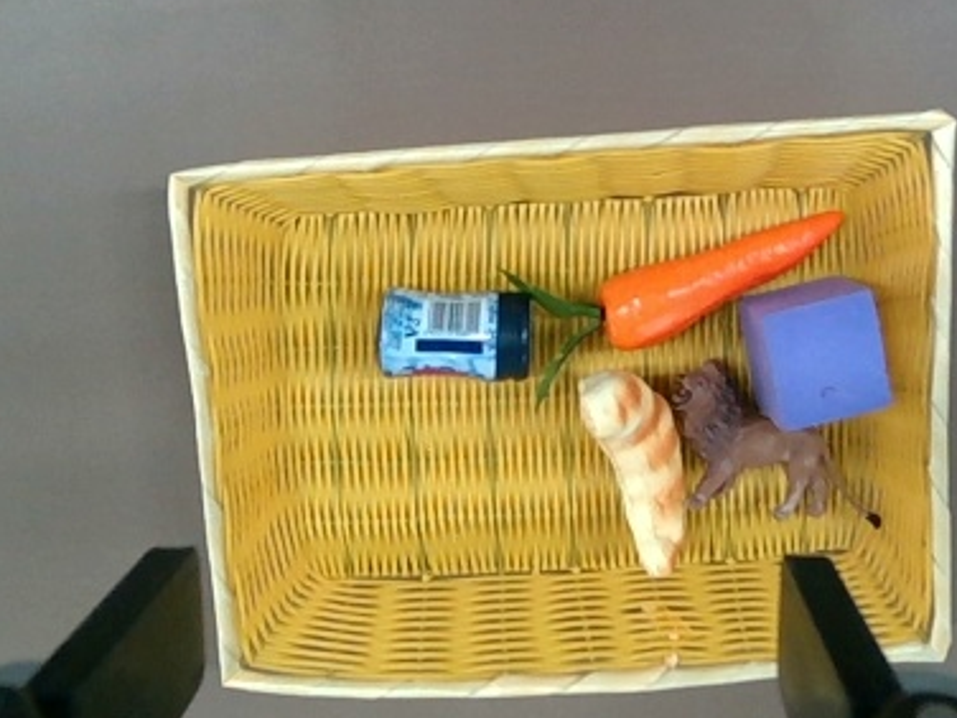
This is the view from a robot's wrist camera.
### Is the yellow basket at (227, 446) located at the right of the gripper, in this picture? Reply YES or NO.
NO.

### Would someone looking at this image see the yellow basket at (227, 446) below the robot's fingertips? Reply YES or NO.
NO.

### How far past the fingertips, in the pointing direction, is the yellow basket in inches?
13.4

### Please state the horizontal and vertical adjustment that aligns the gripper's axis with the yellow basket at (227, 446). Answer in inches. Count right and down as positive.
(-6.4, 3.9)

